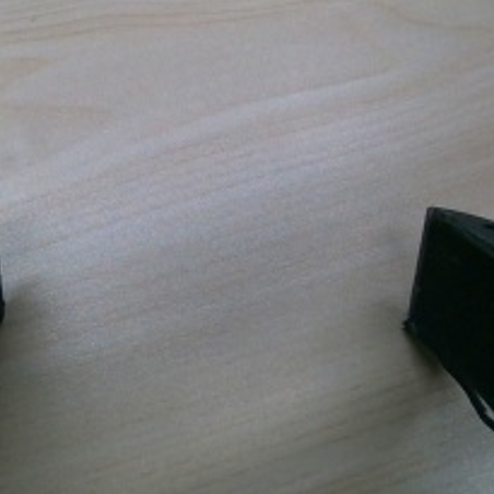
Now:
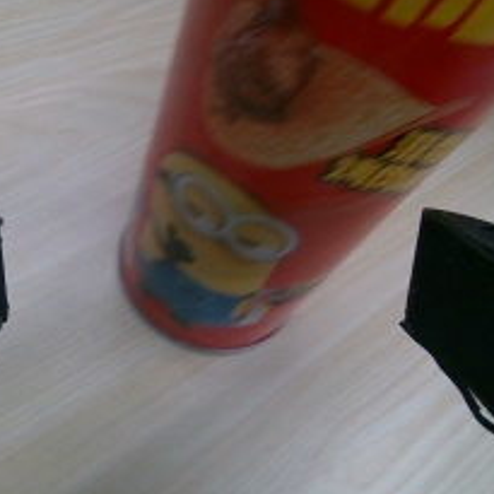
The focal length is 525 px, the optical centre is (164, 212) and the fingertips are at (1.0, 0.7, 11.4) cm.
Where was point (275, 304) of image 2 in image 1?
out of view
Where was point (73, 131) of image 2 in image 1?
[476, 29]
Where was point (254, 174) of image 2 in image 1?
out of view
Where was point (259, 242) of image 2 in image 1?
out of view
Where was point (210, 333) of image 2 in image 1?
out of view
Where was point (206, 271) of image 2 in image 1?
out of view
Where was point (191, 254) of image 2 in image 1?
out of view
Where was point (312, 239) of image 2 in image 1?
out of view
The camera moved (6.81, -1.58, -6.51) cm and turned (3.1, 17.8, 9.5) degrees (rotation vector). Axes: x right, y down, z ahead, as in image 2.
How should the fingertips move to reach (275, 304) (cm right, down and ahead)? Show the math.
Match in image 1: out of view, so can't triangulate
Depth ≈ 15.9 cm
Right of the camera = (x − centre x) × depth ÷ focal length = (275 − 164) × 15.9 ÷ 525 = 3.4 cm
Down from the camera = (y − centre y) × depth ÷ focal length = (304 − 212) × 15.9 ÷ 525 = 2.8 cm
From the fingertips = (right, down, depth) − fingertips = (3.4, 2.8, 15.9) − (1.0, 0.7, 11.4) = (2.4, 2.1, 4.5) cm
Between the fingers? no
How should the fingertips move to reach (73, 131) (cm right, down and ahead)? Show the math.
Match in image 1: (476, 29)
Lens distortion: small
Without the rotation = (476, 29) rotated by (-3.1, -17.8, -9.5) degrees = (255, 48)
Disparity in x = 255 − 73 = 182 px
Pixels from centre = 255 − 164 = 91 px
Depth = (focal length × move right − pixels from centre × move ahead) ÷ disparity = (525 × 6.81 − 91 × (-6.51)) ÷ 182 = (3575.25 − (-592.41)) ÷ 182 = 4167.66 ÷ 182 = 22.9 cm
Right of the camera = (x − centre x) × depth ÷ focal length = (73 − 164) × 22.9 ÷ 525 = -4.0 cm
Down from the camera = (y − centre y) × depth ÷ focal length = (131 − 212) × 22.9 ÷ 525 = -3.5 cm
From the fingertips = (right, down, depth) − fingertips = (-4.0, -3.5, 22.9) − (1.0, 0.7, 11.4) = (-5.0, -4.2, 11.5) cm
Between the fingers? no
